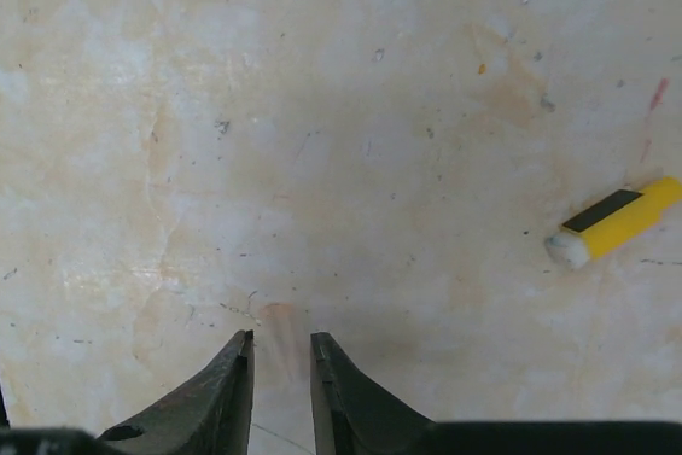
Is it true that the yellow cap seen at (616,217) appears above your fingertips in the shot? Yes.
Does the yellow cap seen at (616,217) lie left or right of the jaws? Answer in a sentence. Relative to the gripper, the yellow cap seen at (616,217) is on the right.
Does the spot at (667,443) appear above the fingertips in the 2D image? No.
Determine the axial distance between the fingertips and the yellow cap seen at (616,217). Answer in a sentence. The forward distance from the fingertips along the gripper's axis to the yellow cap seen at (616,217) is 2.6 centimetres.
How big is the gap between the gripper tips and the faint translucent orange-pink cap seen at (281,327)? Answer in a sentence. Measured at the fingertips, my distance to the faint translucent orange-pink cap seen at (281,327) is 1.9 centimetres.
